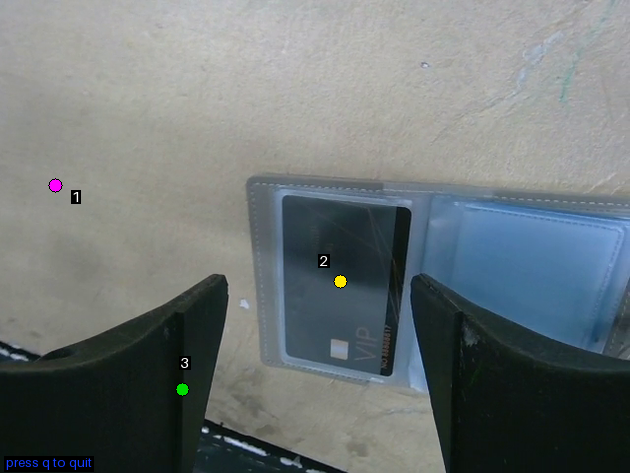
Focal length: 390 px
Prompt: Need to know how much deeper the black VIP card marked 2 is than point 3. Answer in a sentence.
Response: The black VIP card marked 2 is 7.1 cm farther back.

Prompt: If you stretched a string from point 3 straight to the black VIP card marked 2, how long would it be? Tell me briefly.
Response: Roughly 8.7 cm.

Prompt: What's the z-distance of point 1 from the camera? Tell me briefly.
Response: 20.4 cm.

